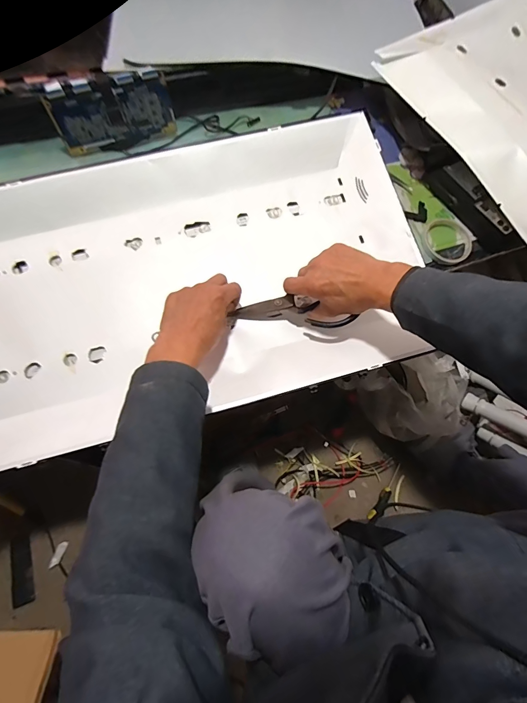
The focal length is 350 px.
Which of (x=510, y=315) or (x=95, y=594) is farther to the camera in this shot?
(x=510, y=315)

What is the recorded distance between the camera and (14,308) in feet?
1.66

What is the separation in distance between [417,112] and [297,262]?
0.34 m

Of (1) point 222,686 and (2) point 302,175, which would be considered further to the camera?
(2) point 302,175

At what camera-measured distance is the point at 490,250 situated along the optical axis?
1.997 feet

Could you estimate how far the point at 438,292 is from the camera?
0.37 m

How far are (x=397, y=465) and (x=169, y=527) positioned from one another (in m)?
0.59

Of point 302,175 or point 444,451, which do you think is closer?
point 302,175

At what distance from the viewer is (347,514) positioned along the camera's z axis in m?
0.71

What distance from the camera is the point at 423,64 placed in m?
0.59

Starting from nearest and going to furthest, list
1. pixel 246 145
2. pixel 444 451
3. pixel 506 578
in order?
pixel 506 578
pixel 246 145
pixel 444 451

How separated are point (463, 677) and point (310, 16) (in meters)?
1.10

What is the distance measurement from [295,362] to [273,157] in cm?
33.2

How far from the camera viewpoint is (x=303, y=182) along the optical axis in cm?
57.4

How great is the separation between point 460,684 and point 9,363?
56.6cm

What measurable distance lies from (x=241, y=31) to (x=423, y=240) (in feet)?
2.13

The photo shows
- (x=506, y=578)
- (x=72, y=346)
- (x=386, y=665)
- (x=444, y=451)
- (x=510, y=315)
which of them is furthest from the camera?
(x=444, y=451)

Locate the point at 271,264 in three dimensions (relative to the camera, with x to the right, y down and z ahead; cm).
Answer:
(1.3, -13.5, 54.3)

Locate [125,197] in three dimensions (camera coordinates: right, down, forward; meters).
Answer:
(-0.215, -0.239, 0.541)

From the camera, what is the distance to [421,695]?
0.613 feet

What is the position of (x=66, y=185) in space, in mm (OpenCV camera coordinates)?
(-302, -254, 532)

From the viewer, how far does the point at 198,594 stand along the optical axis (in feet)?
0.93

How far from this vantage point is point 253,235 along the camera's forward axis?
1.797ft
